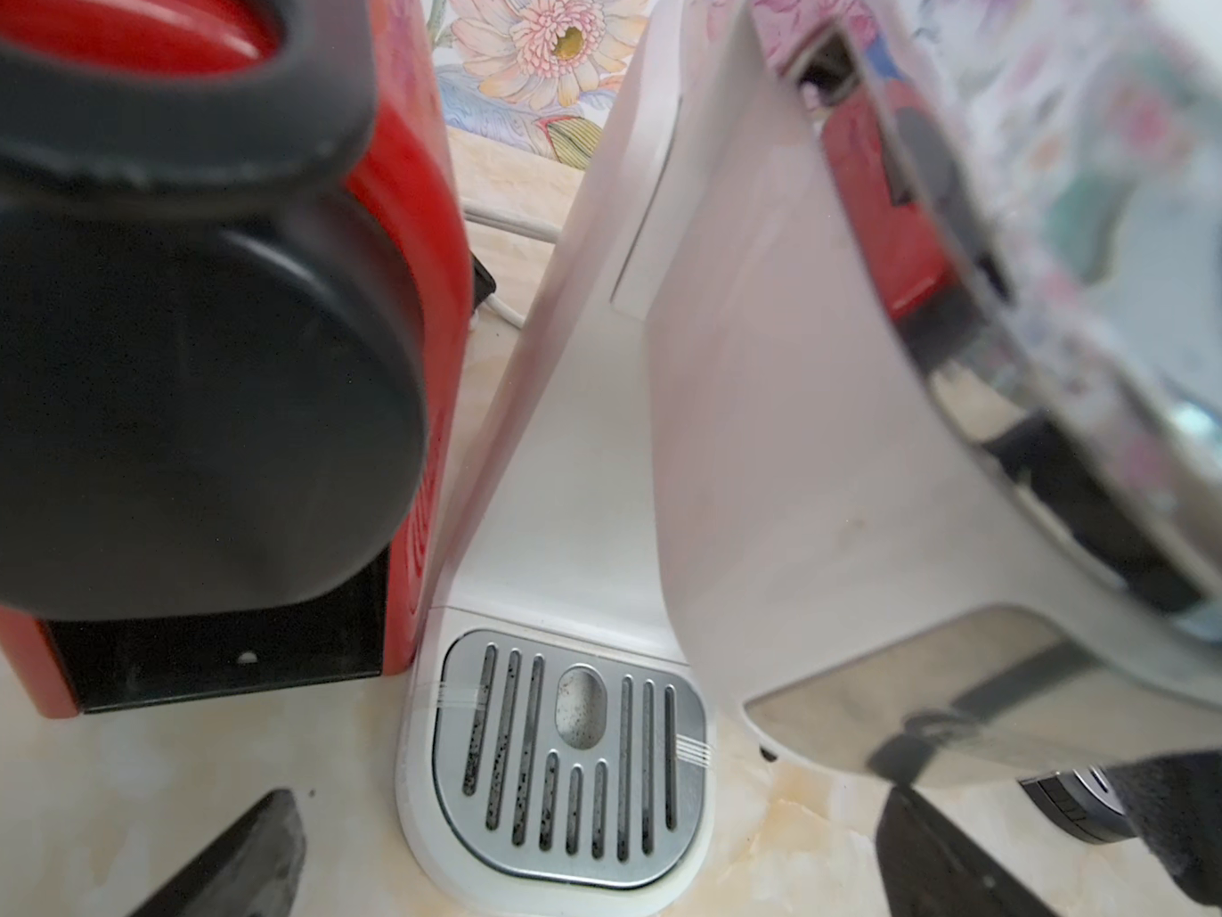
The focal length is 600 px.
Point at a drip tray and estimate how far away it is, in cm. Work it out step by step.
Pixel: (569, 756)
Endpoints: (435, 740), (704, 791)
Size in pixels = √((704 − 435)² + (791 − 740)²) = 274 px
Real size ≈ 9.9 cm
Depth = focal length × real size ÷ size in pixels = 600 × 9.9 ÷ 274 = 21.7 cm
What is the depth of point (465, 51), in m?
0.423
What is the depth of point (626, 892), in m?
0.194
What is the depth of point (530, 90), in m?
0.450
